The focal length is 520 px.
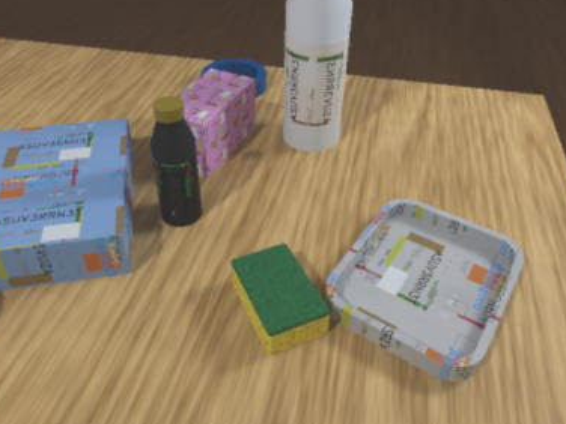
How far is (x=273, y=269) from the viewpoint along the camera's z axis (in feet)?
1.604

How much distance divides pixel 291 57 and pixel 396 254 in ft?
0.844

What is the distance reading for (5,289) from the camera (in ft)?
1.642

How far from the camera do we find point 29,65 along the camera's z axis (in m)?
0.858

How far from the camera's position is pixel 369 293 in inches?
20.11

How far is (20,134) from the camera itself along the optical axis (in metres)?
0.605

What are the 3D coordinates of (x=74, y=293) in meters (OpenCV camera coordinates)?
(-0.202, 0.078, 0.502)

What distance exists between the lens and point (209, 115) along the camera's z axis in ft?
1.977

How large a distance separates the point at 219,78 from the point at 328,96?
0.487 feet

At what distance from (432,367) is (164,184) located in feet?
0.984

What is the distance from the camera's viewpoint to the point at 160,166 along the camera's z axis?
0.520m

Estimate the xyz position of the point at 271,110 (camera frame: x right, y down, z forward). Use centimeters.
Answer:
(-1.7, -15.1, 76.0)

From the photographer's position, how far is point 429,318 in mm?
493
